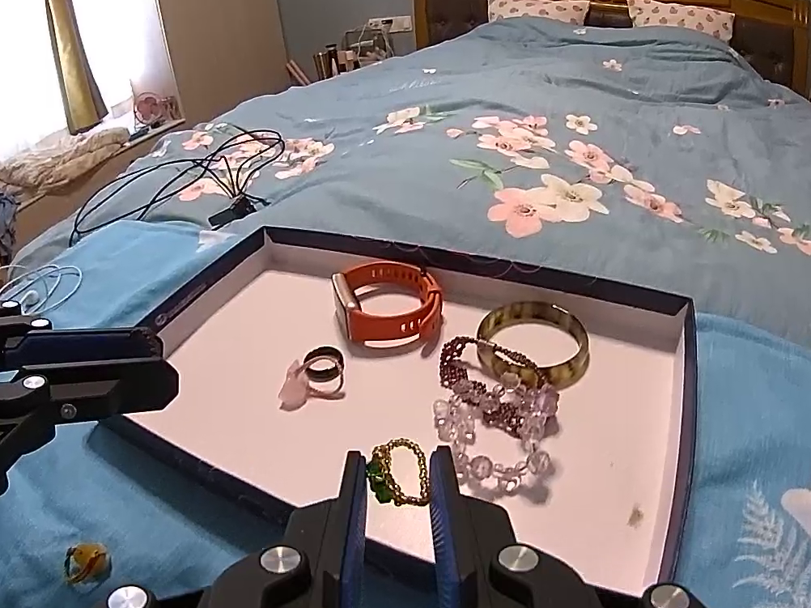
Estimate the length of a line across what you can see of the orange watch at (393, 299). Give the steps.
Real size ≈ 6.1 cm
Edges: (336, 309), (440, 291)
Size in pixels = √((440 - 336)² + (309 - 291)²) = 106 px
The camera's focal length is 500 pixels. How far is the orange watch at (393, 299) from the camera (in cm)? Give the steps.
Distance = focal length · real size / size in pixels = 500 · 6.1 / 106 = 28.8 cm
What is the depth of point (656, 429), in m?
0.213
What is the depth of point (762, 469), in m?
0.182
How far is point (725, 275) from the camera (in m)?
0.416
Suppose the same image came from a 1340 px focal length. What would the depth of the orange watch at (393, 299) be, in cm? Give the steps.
Distance = focal length · real size / size in pixels = 1340 · 6.1 / 106 = 77.1 cm
